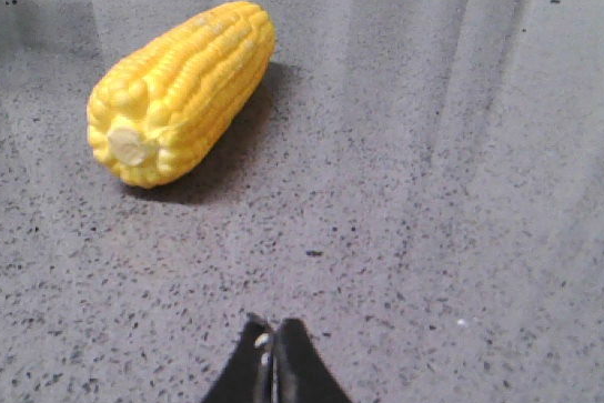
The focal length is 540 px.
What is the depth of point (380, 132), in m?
0.285
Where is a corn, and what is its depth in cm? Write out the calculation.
Location: (161, 109)
Endpoints: (143, 48), (225, 129)
Span in pixels = √((225 - 143)² + (129 - 48)²) = 115 px
Physical span ≈ 4.7 cm
Depth = focal length × physical span / span in pixels = 540 × 4.7 / 115 = 22.1 cm
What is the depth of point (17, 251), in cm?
20.0
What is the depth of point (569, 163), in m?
0.267
